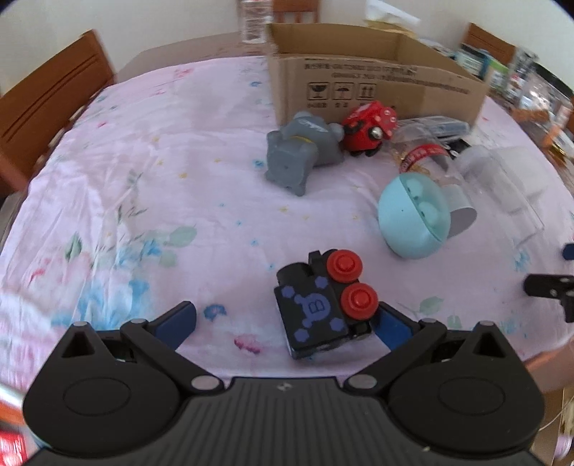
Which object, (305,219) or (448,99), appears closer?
(305,219)

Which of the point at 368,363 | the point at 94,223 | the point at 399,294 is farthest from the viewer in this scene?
the point at 94,223

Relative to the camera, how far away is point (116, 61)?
0.976m

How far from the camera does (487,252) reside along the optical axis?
0.566ft

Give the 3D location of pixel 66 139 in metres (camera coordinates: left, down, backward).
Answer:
(0.313, -0.146, -0.269)

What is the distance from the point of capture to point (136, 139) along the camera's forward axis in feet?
0.812

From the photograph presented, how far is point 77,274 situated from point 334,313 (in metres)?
0.187

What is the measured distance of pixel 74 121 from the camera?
0.305m

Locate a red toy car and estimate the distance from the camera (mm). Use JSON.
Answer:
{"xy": [369, 129], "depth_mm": 191}

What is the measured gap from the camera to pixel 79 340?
0.071m

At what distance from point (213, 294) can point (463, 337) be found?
13.5cm

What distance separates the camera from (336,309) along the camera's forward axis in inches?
4.86

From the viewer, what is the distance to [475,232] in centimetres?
18.3

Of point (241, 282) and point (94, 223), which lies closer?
point (241, 282)

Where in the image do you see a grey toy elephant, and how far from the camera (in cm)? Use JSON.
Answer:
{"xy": [301, 153], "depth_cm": 17.4}

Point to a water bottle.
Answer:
(254, 18)

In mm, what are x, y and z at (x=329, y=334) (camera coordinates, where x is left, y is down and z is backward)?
(-21, 43, -117)

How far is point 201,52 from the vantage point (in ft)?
1.456

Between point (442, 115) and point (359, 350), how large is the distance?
0.269 metres

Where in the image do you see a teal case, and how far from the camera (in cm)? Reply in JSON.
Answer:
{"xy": [412, 214], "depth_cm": 15.0}

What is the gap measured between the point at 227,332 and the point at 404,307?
108mm

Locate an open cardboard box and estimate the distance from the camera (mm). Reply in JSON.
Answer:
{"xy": [377, 82], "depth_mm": 212}
